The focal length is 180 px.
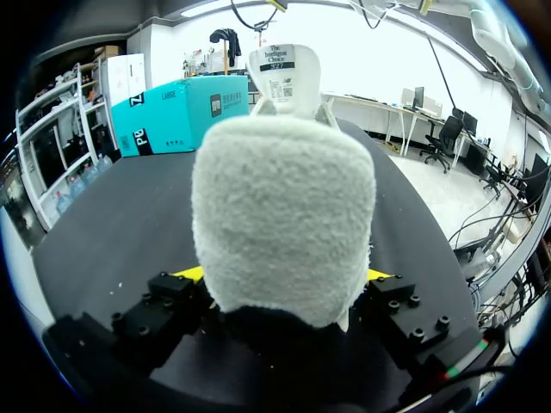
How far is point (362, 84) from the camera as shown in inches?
90.57

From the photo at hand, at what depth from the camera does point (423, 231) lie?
6.36 inches

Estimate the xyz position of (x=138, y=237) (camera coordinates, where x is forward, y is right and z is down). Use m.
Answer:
(0.154, -0.158, 0.040)

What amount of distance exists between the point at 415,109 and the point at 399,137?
2.257ft

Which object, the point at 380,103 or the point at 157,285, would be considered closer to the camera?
the point at 157,285

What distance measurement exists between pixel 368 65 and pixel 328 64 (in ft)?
2.278

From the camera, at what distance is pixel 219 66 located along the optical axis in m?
2.180

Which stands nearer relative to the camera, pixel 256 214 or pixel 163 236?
pixel 256 214

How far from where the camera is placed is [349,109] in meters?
2.648

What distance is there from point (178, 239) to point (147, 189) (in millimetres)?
142

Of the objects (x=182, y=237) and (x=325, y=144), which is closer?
(x=325, y=144)

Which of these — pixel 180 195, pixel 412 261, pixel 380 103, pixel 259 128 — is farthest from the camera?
pixel 380 103

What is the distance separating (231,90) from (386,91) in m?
3.091

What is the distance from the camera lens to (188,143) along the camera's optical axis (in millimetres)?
326

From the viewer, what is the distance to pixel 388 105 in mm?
2002

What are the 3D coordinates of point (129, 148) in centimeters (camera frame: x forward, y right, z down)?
(34.1, -39.7, -14.3)

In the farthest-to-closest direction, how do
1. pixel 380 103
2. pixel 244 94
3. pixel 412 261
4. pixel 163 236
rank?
pixel 380 103 → pixel 244 94 → pixel 163 236 → pixel 412 261

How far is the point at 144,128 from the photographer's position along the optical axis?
30.5 cm

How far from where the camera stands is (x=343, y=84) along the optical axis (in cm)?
236.5

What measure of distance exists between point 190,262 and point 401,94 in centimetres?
360.4

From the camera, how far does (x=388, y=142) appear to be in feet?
8.774

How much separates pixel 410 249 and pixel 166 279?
0.201 m

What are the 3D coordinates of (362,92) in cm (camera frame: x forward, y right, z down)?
(237.9, 138.2, -182.6)
